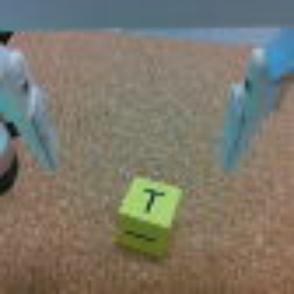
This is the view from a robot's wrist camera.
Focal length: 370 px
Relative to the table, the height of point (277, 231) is 0.0 centimetres.
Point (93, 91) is 0.0 centimetres above the table.
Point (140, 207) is 3.6 centimetres above the table.
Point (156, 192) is 3.6 centimetres above the table.
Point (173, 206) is 3.6 centimetres above the table.
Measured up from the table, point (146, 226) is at 3.0 centimetres.
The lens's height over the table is 21.9 centimetres.
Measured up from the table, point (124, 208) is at 3.5 centimetres.
